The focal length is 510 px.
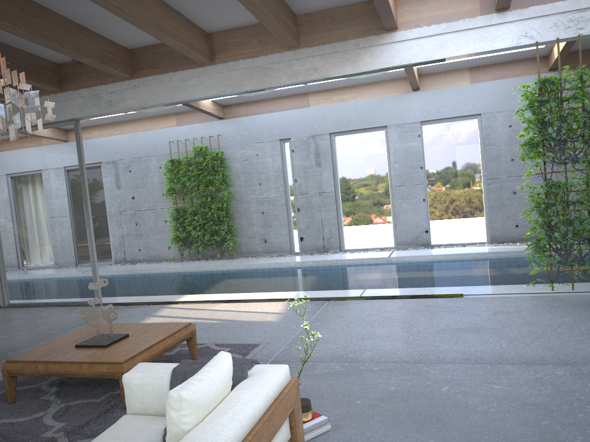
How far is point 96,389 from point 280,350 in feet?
5.15

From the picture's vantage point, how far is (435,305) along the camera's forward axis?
18.7 ft

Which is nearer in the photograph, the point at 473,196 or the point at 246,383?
the point at 246,383

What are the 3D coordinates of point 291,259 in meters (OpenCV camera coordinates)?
(-0.08, 0.77, 10.32)

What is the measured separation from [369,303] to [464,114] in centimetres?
526

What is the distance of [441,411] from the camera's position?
124 inches

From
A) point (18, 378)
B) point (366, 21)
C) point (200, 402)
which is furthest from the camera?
point (366, 21)

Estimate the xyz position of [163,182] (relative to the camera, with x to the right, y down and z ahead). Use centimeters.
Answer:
(-302, -88, 1177)

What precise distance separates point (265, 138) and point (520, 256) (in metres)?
5.55

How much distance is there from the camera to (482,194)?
980 centimetres

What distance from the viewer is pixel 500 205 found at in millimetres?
9655

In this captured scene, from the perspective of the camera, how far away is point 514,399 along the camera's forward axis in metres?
3.22

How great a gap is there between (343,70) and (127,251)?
26.6ft

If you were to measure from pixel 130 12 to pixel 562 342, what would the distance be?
4862mm

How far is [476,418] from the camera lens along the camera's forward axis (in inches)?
119

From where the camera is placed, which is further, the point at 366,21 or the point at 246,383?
the point at 366,21

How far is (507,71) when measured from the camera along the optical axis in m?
9.50

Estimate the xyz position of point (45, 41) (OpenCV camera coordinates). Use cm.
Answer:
(-266, -191, 544)

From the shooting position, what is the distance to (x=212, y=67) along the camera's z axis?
653cm

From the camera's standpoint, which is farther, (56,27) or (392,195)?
(392,195)

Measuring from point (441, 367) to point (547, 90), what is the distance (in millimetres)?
3278

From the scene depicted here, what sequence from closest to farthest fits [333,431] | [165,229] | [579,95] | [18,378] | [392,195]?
1. [333,431]
2. [18,378]
3. [579,95]
4. [392,195]
5. [165,229]

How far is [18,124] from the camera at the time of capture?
3.23m
